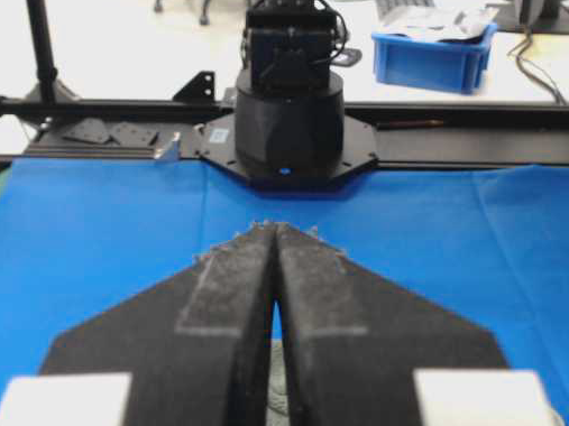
1. Estimate how far from the lens the spot at pixel x=246, y=159 is. Roughly is fine.
about 76 cm
2. Let me know the depth of the spot at pixel x=242, y=188. Roughly is fine.
about 75 cm
3. Compare the depth of the spot at pixel x=337, y=140 and the spot at pixel x=11, y=335; which is closer to the camera?
the spot at pixel x=11, y=335
